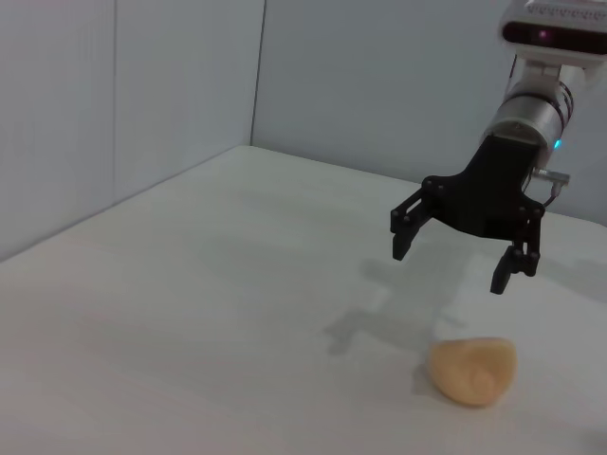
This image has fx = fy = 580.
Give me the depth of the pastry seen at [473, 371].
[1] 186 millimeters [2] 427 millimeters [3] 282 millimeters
2
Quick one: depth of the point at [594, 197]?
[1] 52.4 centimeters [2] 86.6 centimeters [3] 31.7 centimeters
2
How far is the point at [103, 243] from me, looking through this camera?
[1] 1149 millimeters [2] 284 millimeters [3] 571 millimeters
3
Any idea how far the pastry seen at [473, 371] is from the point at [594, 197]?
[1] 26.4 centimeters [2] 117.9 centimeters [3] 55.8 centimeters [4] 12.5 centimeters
3
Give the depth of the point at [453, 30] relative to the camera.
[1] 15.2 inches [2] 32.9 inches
2
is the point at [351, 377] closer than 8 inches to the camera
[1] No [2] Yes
1
